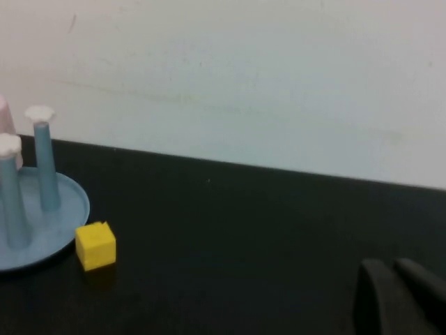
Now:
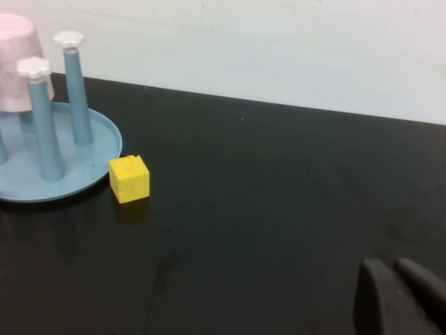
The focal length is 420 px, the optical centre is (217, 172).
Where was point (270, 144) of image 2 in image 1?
[233, 205]
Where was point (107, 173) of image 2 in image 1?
[73, 240]
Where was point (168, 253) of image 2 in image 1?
[131, 322]
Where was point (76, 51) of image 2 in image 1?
[46, 125]
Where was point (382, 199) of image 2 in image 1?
[337, 259]
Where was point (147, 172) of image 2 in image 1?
[113, 239]
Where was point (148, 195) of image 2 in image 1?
[114, 261]
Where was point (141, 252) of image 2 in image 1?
[104, 322]
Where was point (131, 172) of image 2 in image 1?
[97, 240]
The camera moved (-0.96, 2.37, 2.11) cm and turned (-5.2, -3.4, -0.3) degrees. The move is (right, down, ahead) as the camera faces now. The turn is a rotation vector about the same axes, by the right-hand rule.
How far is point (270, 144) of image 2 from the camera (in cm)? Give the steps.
In image 1: (233, 205)
Lens distortion: small
With the camera's turn undone = (233, 205) rotated by (5.2, 3.4, 0.3) degrees = (258, 167)
Disparity in y = 167 - 144 = 23 px
Pixels from centre = 167 - 172 = -5 px
Depth = (focal length * move down - pixels from centre * move ahead) / disparity = (420 * 2.37 - (-5) * 2.11) / 23 = (995.4 - (-10.55)) / 23 = 1005.95 / 23 = 43.7 cm
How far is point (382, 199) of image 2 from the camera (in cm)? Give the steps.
In image 1: (337, 259)
Lens distortion: small
With the camera's turn undone = (337, 259) rotated by (5.2, 3.4, 0.3) degrees = (362, 222)
Disparity in y = 222 - 199 = 23 px
Pixels from centre = 222 - 172 = 50 px
Depth = (focal length * move down - pixels from centre * move ahead) / disparity = (420 * 2.37 - 50 * 2.11) / 23 = (995.4 - 105.5) / 23 = 889.9 / 23 = 38.7 cm
